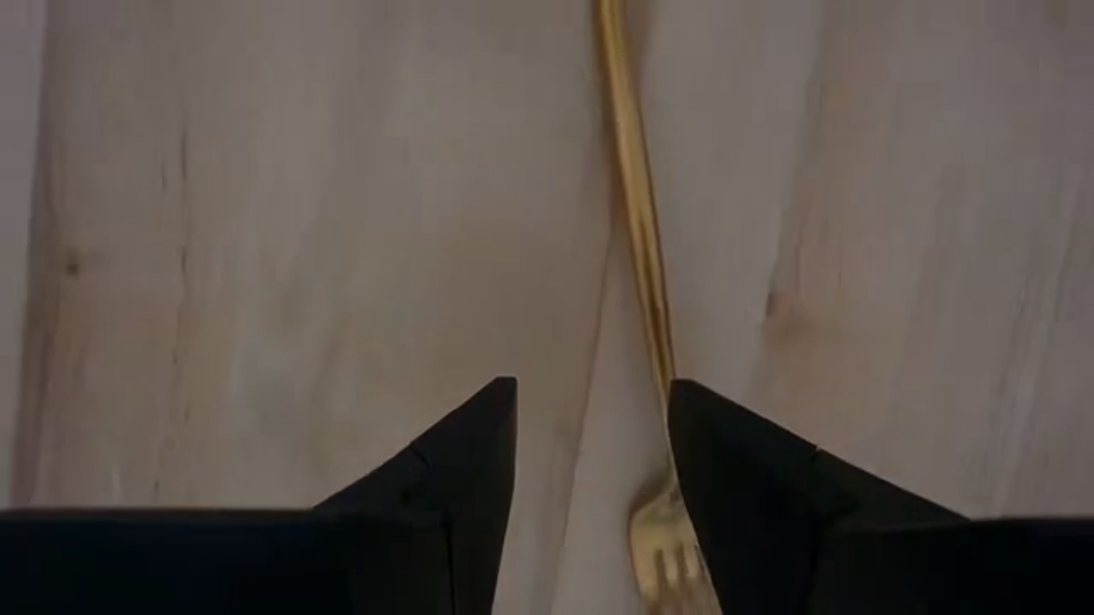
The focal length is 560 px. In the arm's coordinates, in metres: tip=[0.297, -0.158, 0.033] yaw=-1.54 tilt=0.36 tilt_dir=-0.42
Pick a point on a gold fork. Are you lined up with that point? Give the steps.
Gold fork: pixel (636, 240)
Going straight down, the gripper lands at: (563, 378)
Offset right in the image ~ 0.019 m
Offset up in the image ~ 0.037 m
Image right, in the arm's axes = (cos(yaw), sin(yaw)) = (cos(-1.54), sin(-1.54)) = (0.031, -1.000)
Image up, in the arm's axes = (-sin(yaw), cos(yaw)) = (1.000, 0.031)
Move = offset right * image right + offset up * image up = 0.019 * (0.031, -1.000) + 0.037 * (1.000, 0.031) = (0.038, -0.018) m
New position = tip + move = (0.297, -0.158) + (0.038, -0.018) = (0.335, -0.176) m
Length of the move = sqrt(0.038**2 + (-0.018)**2) = 0.042 m
Lined up (within 0.02 m)? 0.042 >= 0.02, so no
